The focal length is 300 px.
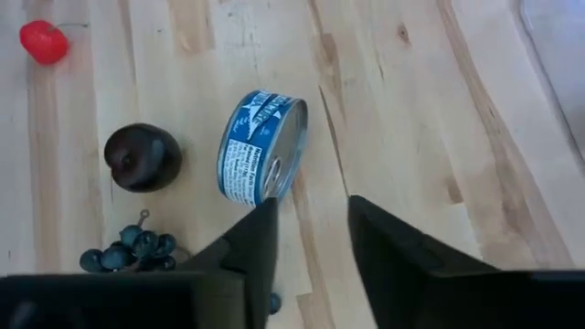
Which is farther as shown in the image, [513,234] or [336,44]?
[336,44]

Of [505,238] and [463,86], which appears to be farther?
[463,86]

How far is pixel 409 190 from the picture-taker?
0.785 ft

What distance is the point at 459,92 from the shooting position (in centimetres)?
24.8

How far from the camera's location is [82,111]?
298mm

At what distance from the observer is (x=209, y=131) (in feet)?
0.899

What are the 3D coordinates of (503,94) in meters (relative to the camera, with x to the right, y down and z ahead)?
(0.175, -0.056, 0.243)

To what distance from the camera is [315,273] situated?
0.779 ft

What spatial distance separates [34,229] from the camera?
28.1 cm

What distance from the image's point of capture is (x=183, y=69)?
0.291 m

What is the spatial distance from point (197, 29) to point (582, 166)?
351 mm

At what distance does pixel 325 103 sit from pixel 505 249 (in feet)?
0.592

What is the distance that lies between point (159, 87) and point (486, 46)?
30.0 centimetres

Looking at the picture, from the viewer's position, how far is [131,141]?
230 mm

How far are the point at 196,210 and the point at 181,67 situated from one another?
0.141 metres

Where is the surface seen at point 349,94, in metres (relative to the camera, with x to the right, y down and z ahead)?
(0.051, -0.059, 0.262)

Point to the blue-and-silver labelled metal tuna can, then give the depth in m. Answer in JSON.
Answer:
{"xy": [262, 145], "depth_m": 0.176}
